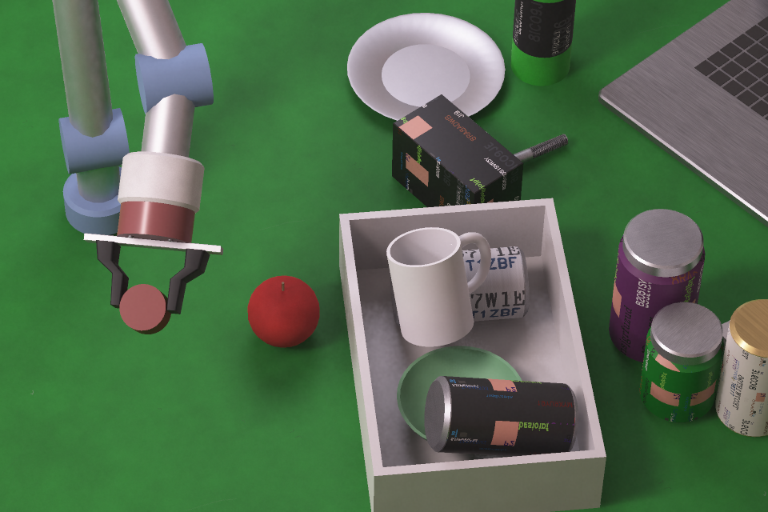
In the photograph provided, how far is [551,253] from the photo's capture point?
2.38 metres

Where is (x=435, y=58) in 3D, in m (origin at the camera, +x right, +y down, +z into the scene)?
(0.052, -0.200, 2.623)

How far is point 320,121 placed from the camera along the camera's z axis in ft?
8.43

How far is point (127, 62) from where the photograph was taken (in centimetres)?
262.0

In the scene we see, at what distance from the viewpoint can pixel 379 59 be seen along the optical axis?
2.62m

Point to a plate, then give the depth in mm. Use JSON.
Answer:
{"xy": [425, 65], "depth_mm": 2617}

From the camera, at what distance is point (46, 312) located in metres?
2.40

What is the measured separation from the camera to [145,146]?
217.9 centimetres

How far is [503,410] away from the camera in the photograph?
2.21 metres

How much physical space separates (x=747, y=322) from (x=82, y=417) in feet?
1.97

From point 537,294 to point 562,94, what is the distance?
267 mm

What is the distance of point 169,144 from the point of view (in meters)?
2.17

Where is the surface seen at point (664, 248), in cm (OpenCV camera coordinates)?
(24.8, -0.7, 228.2)

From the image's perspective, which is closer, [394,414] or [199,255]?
[199,255]

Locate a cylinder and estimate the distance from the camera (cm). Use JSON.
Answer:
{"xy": [145, 309], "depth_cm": 215.8}

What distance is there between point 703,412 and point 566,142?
1.151 feet

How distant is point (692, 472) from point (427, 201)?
390mm

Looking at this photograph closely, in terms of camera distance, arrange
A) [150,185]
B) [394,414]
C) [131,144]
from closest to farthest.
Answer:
[150,185] < [394,414] < [131,144]
